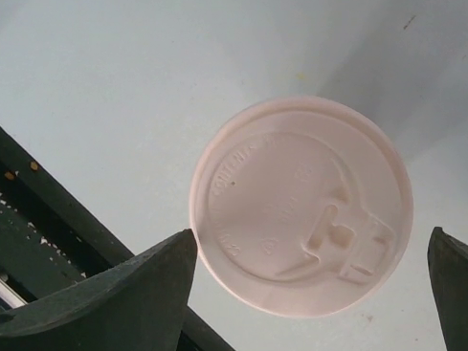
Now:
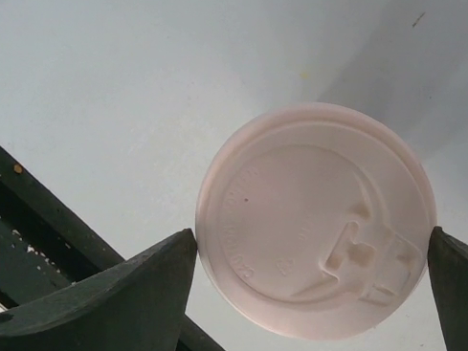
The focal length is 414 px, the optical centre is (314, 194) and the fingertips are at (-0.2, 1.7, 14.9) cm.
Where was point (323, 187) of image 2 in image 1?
[304, 173]
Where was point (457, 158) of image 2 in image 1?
[451, 153]
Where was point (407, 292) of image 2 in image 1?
[381, 271]
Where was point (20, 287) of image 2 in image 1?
[33, 277]
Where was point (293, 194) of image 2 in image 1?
[277, 179]
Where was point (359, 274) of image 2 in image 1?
[338, 254]
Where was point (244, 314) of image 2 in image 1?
[232, 292]
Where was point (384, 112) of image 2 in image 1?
[375, 109]
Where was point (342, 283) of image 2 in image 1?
[322, 263]
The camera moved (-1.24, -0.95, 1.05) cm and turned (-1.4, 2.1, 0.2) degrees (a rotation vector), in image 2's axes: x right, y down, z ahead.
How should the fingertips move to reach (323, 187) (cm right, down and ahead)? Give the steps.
In image 1: (304, 173)
Lens distortion: small
Corrected for the turn = (304, 173) rotated by (1.4, -2.1, -0.2) degrees = (289, 163)
Parallax in x = 289 − 323 = -34 px
Pixels from centre = 289 − 314 = -25 px
Depth = (focal length × move right − pixels from centre × move ahead) ÷ parallax = (414 × (-1.24) − (-25) × 1.05) ÷ (-34) = (-513.36 − (-26.25)) ÷ (-34) = -487.11 ÷ (-34) = 14.3 cm
Right of the camera = (x − centre x) × depth ÷ focal length = (323 − 314) × 14.3 ÷ 414 = 0.3 cm
Down from the camera = (y − centre y) × depth ÷ focal length = (187 − 194) × 14.3 ÷ 414 = -0.2 cm
From the fingertips = (right, down, depth) − fingertips = (0.3, -0.2, 14.3) − (-0.2, 1.7, 14.9) = (0.5, -1.9, -0.6) cm
Would the fingertips close on that exact spot? maybe
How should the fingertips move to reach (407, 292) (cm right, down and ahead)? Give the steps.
In image 1: (381, 271)
Lens distortion: small
Corrected for the turn = (381, 271) rotated by (1.4, -2.1, -0.2) degrees = (366, 260)
Parallax in x = 366 − 407 = -41 px
Pixels from centre = 366 − 314 = 52 px
Depth = (focal length × move right − pixels from centre × move ahead) ÷ parallax = (414 × (-1.24) − 52 × 1.05) ÷ (-41) = (-513.36 − 54.6) ÷ (-41) = -567.96 ÷ (-41) = 13.9 cm
Right of the camera = (x − centre x) × depth ÷ focal length = (407 − 314) × 13.9 ÷ 414 = 3.1 cm
Down from the camera = (y − centre y) × depth ÷ focal length = (292 − 194) × 13.9 ÷ 414 = 3.3 cm
From the fingertips = (right, down, depth) − fingertips = (3.1, 3.3, 13.9) − (-0.2, 1.7, 14.9) = (3.3, 1.6, -1.0) cm
Would the fingertips close on that exact spot? maybe
